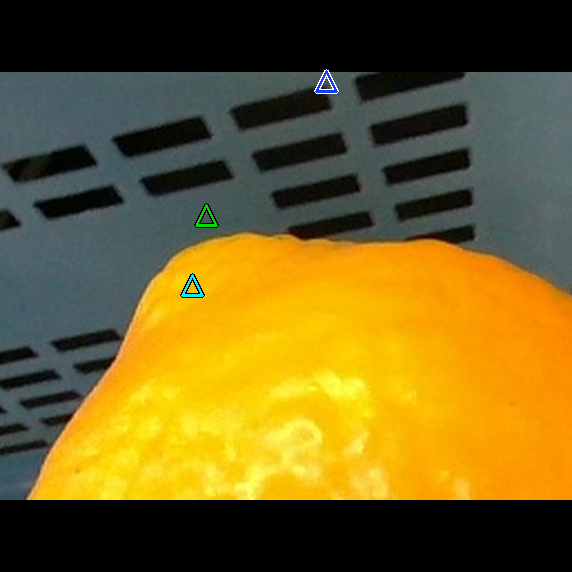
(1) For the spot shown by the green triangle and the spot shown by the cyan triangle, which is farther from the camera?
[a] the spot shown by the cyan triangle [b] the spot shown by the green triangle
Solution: b
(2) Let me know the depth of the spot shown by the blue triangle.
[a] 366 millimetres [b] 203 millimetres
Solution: b
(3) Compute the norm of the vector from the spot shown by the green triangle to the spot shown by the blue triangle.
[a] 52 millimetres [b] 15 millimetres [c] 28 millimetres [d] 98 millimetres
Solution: a
